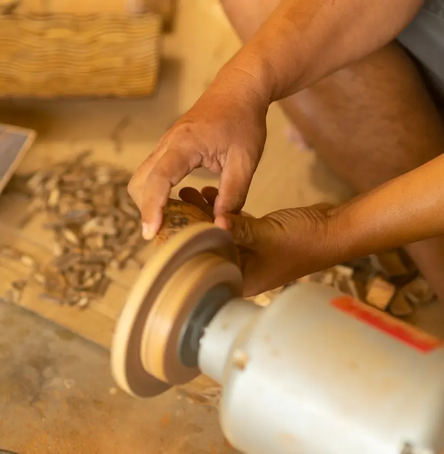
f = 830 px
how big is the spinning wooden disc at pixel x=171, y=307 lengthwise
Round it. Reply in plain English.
It comes to about 17 cm.
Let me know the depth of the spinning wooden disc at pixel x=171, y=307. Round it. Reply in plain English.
Around 75 cm.
